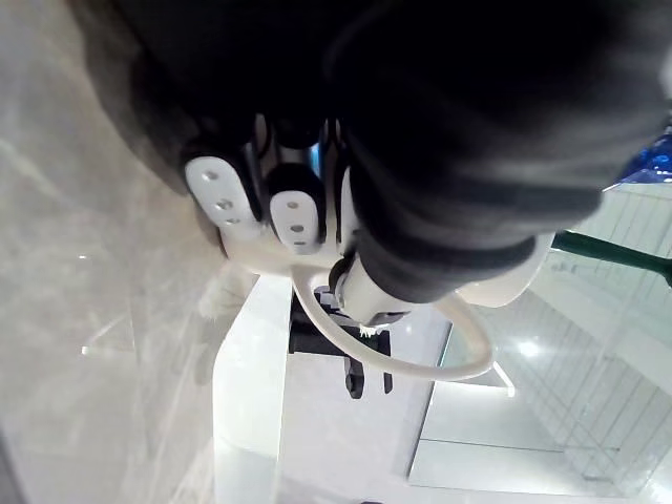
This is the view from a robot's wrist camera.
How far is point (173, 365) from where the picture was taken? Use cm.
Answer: About 8.8cm.
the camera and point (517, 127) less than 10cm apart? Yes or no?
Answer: Yes.
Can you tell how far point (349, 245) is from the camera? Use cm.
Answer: The camera is 8.9cm from point (349, 245).
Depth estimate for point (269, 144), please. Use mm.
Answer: I'd estimate 88mm.
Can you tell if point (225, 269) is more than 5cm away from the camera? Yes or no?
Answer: Yes.
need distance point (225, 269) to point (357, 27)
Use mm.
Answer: The distance is about 104mm.
